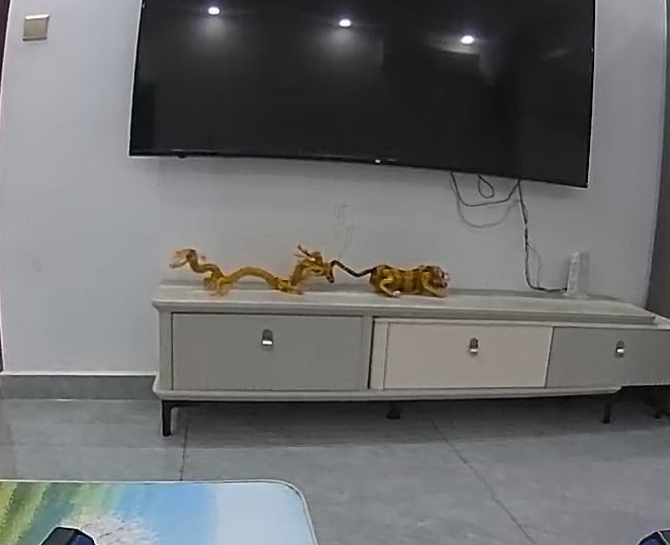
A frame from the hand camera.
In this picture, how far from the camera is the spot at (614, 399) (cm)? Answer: ~223.3 cm
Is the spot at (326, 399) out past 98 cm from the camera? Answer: Yes
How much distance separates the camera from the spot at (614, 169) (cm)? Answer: ~220.5 cm
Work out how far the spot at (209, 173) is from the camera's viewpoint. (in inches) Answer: ~77.4 in
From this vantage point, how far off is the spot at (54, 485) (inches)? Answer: ~21.5 in
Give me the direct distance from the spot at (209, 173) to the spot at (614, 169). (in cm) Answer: ~148.4 cm
